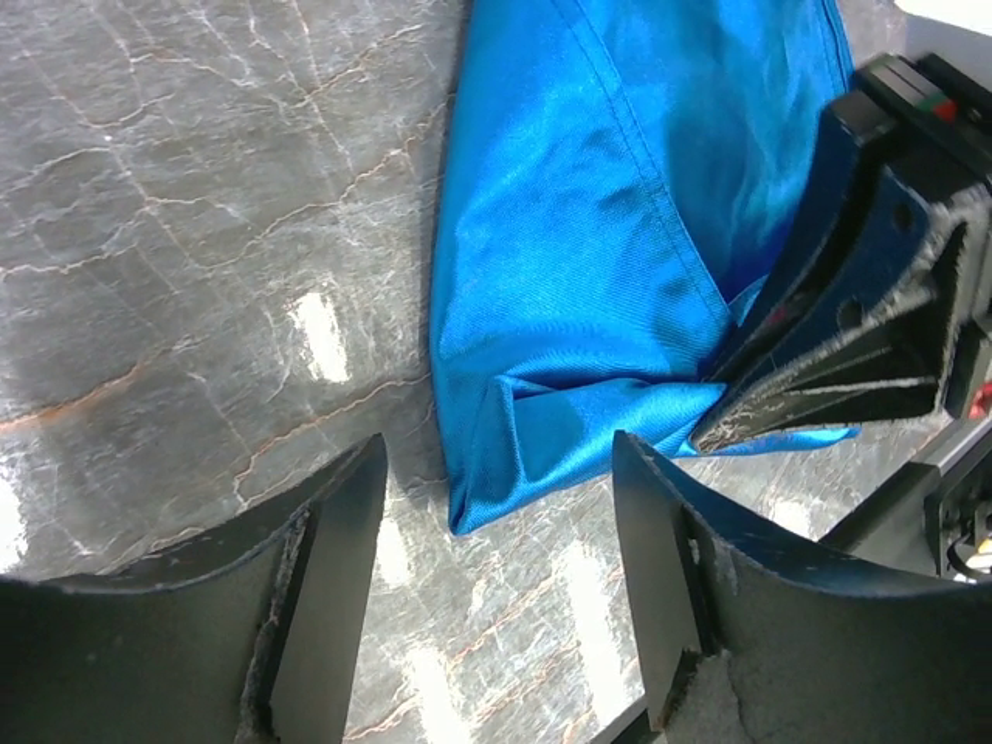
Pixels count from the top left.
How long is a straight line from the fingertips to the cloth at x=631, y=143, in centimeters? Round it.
12
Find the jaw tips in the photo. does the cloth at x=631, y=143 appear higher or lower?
higher
